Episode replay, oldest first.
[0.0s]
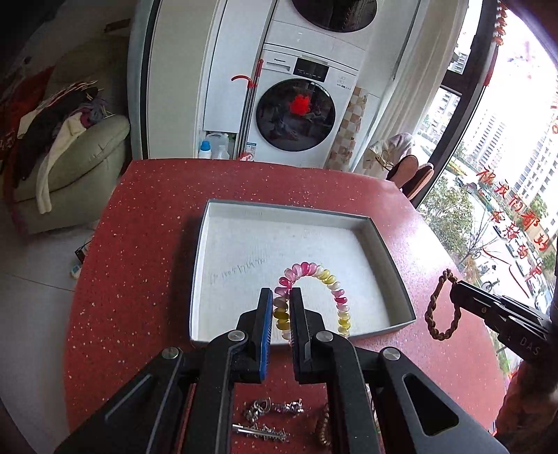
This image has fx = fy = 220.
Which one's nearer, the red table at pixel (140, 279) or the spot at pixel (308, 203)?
The red table at pixel (140, 279)
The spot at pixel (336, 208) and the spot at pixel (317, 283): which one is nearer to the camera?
The spot at pixel (317, 283)
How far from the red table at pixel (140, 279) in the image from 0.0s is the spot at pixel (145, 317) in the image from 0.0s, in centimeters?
~5.5 cm
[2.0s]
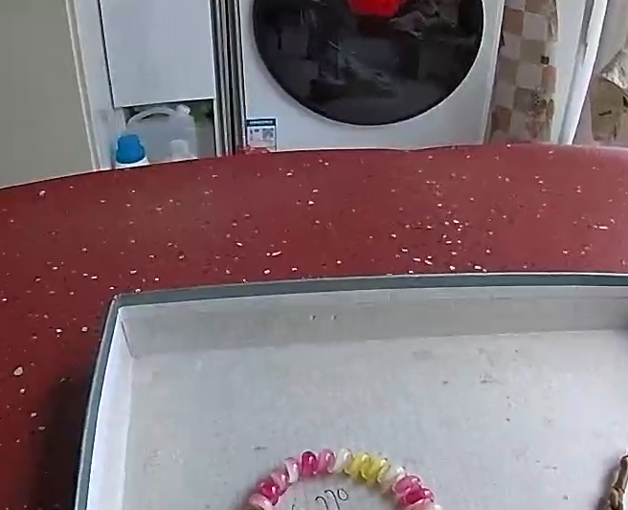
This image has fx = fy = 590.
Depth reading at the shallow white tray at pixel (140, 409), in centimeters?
~22.7 cm
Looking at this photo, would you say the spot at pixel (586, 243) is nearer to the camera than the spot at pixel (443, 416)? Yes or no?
No
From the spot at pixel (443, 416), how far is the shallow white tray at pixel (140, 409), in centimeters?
~12.5 cm
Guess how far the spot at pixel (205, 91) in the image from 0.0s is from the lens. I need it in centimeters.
~93.0 cm
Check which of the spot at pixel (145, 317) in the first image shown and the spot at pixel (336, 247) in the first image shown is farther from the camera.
The spot at pixel (336, 247) in the first image shown
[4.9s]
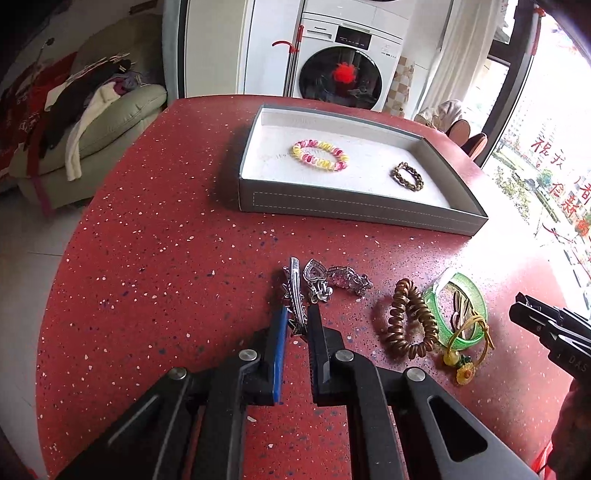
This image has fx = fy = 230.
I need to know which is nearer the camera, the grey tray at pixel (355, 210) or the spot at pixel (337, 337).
The spot at pixel (337, 337)
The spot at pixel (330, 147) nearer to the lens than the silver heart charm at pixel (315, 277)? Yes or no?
No
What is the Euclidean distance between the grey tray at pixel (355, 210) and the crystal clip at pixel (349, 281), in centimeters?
~7.1 cm
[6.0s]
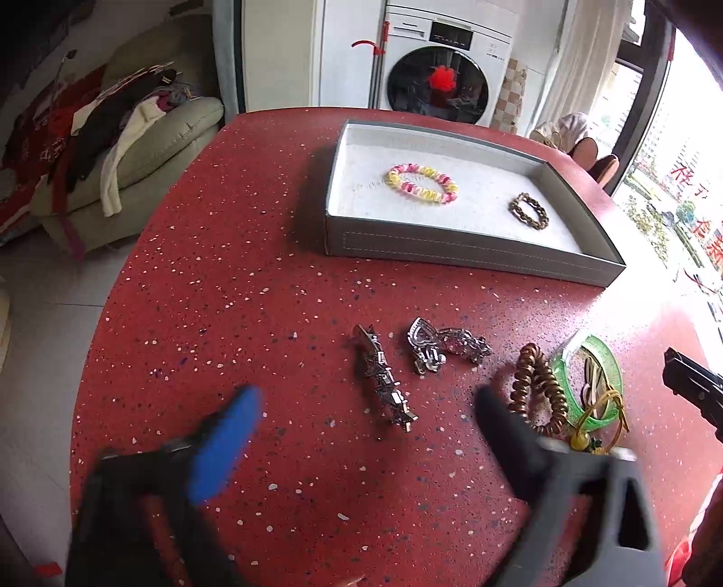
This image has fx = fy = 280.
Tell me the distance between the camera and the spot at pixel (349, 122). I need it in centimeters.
~28.1 cm
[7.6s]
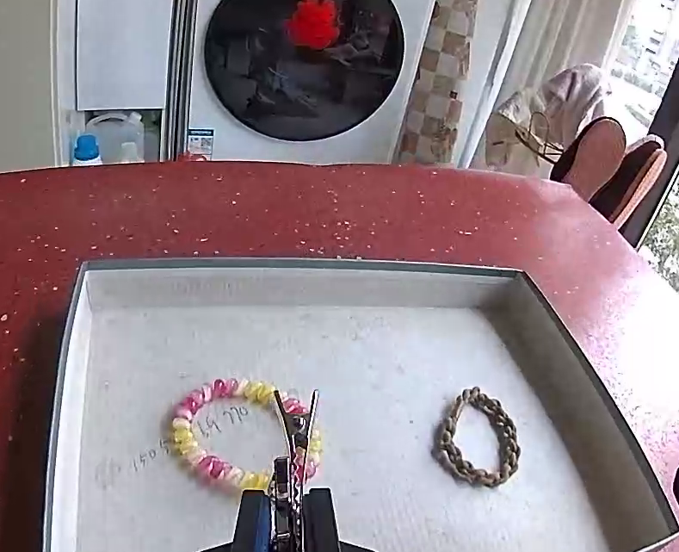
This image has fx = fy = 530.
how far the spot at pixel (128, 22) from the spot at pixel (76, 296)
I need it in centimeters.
~110.0 cm
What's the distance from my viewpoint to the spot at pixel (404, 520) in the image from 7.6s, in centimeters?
~22.2 cm
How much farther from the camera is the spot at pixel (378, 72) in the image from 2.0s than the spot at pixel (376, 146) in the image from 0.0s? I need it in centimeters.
23.5 cm
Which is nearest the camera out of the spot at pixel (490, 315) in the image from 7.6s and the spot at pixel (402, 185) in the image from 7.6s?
The spot at pixel (490, 315) in the image from 7.6s
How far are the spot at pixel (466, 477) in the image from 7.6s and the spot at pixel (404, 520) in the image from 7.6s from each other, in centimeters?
~4.5 cm
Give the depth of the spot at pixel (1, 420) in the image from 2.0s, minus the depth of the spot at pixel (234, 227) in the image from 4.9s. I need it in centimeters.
3.5 cm
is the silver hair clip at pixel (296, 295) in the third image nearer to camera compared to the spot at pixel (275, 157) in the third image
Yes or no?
Yes
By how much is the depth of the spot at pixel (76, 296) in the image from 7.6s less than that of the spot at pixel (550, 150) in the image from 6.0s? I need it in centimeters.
19.9 cm
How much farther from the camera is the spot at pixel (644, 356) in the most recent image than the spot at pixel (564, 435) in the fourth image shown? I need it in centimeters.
25.4 cm
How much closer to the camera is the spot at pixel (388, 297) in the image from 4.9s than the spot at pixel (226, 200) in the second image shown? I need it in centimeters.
21.1 cm
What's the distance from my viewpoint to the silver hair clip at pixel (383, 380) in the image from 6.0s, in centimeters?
~13.8 cm
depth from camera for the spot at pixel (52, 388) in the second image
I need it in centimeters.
~23.9 cm
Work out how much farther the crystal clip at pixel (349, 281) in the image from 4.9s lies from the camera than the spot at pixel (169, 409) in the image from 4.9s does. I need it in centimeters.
~11.2 cm
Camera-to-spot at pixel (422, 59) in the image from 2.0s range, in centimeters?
~124.2 cm
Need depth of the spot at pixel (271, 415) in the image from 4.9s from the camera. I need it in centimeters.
~10.3 cm
